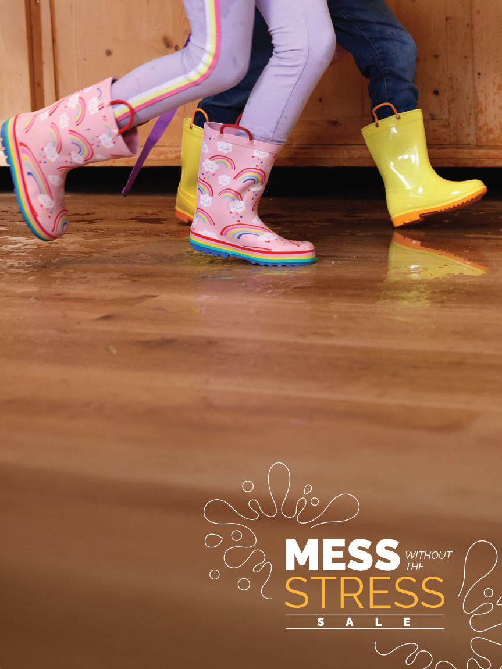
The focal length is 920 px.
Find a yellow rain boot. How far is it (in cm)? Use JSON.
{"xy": [413, 169], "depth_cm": 153.9}
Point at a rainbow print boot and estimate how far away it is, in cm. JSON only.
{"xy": [238, 201], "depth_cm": 131.1}
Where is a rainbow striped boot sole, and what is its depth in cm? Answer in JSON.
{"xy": [250, 252], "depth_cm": 130.0}
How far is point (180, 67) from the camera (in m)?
1.205
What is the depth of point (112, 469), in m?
0.798
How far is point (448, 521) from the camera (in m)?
0.760
